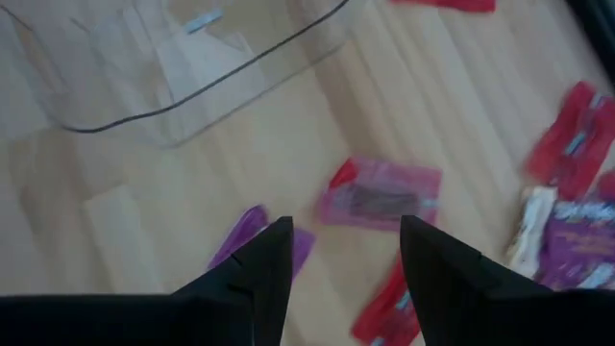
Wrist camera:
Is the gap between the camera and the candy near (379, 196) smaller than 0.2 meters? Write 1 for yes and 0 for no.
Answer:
0
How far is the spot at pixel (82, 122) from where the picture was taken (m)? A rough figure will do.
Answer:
That's 0.29 meters.
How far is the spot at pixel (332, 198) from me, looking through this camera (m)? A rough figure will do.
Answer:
Estimated at 0.29 meters.
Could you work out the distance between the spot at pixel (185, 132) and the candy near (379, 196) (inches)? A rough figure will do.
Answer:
Best guess: 7 inches.
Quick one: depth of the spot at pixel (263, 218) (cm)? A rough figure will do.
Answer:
Somewhere near 29 centimeters.
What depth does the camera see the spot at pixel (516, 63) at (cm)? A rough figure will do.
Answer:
Roughly 32 centimeters.
